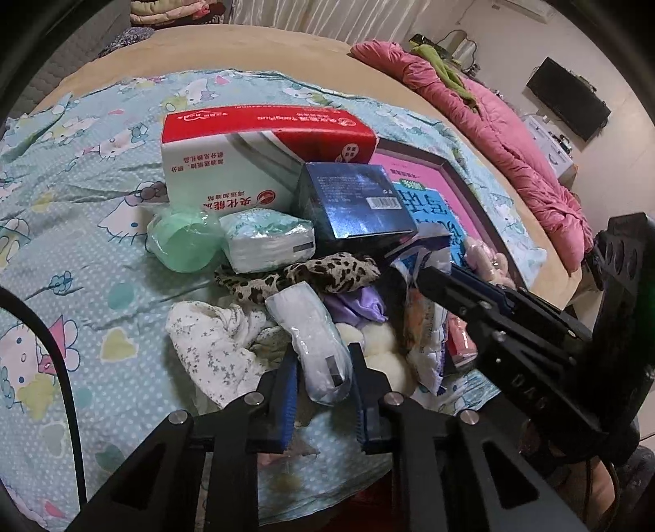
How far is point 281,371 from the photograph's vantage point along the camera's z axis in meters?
0.10

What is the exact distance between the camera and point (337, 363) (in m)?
0.10

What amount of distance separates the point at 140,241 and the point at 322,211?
150mm

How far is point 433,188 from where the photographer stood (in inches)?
13.47

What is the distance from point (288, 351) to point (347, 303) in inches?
2.39

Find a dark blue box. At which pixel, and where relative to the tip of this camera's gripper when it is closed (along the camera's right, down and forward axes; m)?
[355, 204], offset (0.022, -0.092, 0.038)

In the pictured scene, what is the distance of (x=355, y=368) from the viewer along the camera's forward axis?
0.316 feet

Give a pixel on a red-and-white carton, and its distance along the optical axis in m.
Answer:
(262, 152), 0.157 m

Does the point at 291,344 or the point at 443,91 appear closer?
the point at 291,344

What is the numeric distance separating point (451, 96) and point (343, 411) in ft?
3.39

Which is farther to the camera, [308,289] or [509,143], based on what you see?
[509,143]

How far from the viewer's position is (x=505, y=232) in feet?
1.25

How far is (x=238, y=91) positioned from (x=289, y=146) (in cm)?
31.4

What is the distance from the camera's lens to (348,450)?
0.494 feet

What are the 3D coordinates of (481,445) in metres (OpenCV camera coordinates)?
(0.044, 0.045, 0.050)

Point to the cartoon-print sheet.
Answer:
(74, 196)

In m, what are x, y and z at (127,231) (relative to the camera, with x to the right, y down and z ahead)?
(-0.168, -0.047, 0.162)

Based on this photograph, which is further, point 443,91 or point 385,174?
point 443,91

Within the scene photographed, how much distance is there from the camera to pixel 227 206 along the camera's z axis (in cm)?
18.5

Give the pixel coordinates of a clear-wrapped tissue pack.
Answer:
(317,348)

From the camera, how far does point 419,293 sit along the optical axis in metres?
0.15
